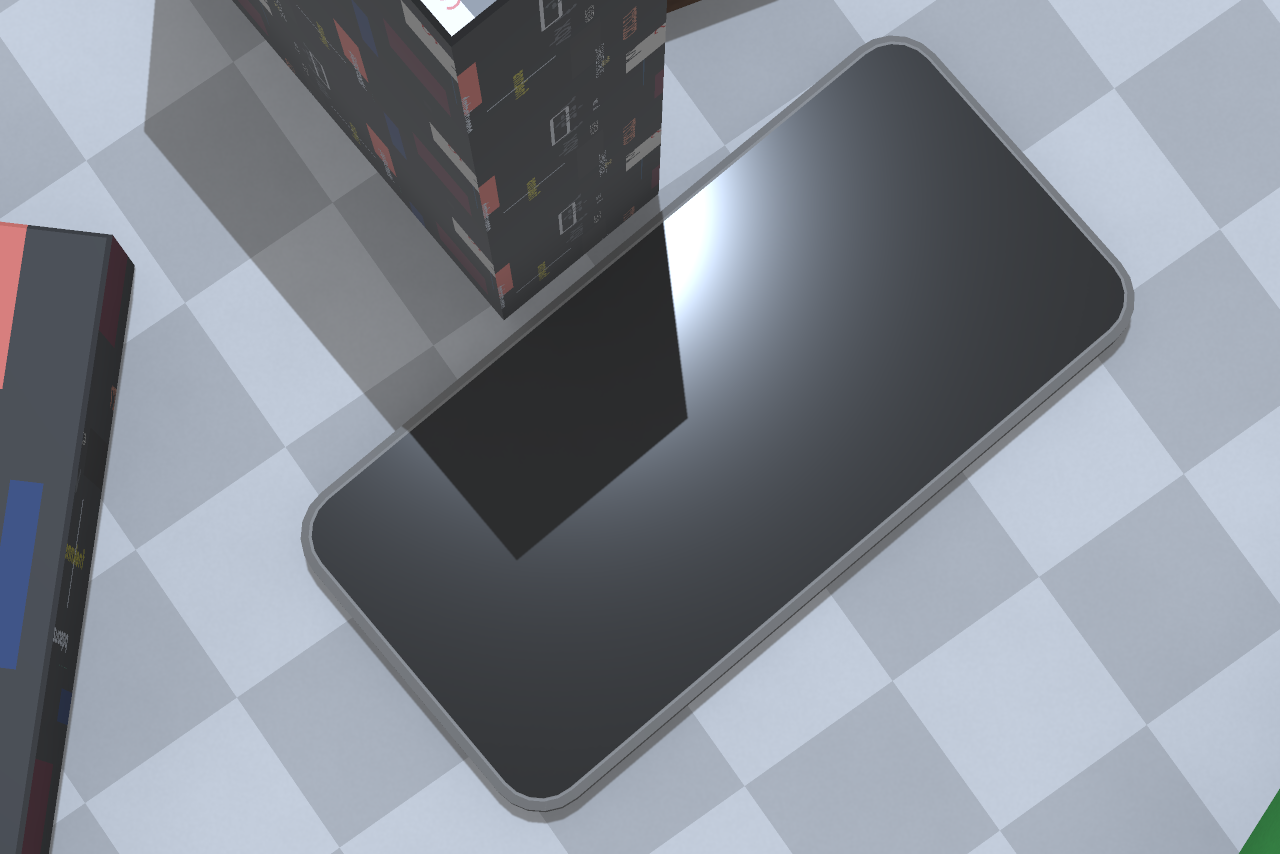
Q: distance camera the phone at (x=716, y=422)
Answer in mm.
A: 553 millimetres from the camera.
Q: Give an estimate of the distance between the phone at (x=716, y=422) and the spot at (x=112, y=457). Answer in mm.
A: That's roughly 105 millimetres.
Q: Please tell me the depth of the spot at (x=332, y=803) as seen from the camera. Answer in mm.
A: 550 millimetres from the camera.
Q: How far away does the spot at (x=63, y=846) sit from the point where this was shot? Answer in mm.
A: It's 549 millimetres away.
Q: Do you think the spot at (x=617, y=68) or the spot at (x=842, y=224) is closer to the camera?
A: Looks like the spot at (x=617, y=68).
Q: Find the distance between the spot at (x=112, y=457) and the camera. Answer in mm.
A: It's 560 millimetres away.
Q: From this vantage point, how far off is the spot at (x=707, y=430)? Answer in mm.
A: I'd estimate 553 millimetres.
Q: Let me know the depth of the spot at (x=318, y=24). Answer in mm.
A: 490 millimetres.
